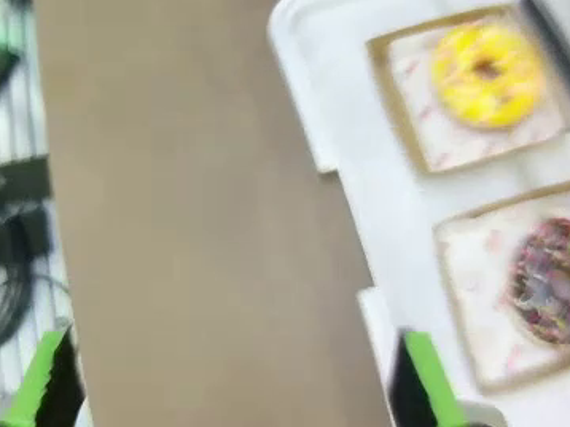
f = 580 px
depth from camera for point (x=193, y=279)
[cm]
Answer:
46.9 centimeters from the camera.
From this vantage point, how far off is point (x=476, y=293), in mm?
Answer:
Point (x=476, y=293) sits about 421 millimeters away.
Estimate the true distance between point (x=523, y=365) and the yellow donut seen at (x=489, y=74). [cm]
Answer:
23.1 centimeters
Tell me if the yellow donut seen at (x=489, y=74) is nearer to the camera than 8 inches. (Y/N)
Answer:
N
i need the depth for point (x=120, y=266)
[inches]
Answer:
The depth is 18.9 inches.
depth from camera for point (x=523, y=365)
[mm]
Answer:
Looks like 404 millimeters.
